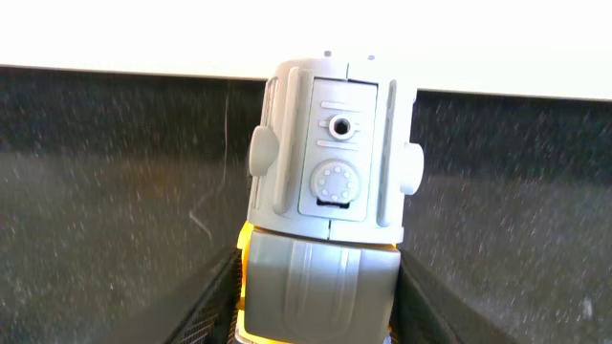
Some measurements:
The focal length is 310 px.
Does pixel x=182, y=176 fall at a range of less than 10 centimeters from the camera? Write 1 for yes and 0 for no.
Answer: 0
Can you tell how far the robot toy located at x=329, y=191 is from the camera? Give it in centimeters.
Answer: About 8.0 centimeters.
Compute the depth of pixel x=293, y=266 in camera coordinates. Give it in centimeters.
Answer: About 8.1 centimeters.
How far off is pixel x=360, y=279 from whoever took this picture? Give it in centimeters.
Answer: About 8.1 centimeters.
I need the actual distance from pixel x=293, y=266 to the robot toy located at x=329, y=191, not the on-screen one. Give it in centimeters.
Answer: About 2.2 centimeters.
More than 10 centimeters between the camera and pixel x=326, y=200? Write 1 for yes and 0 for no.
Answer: 0
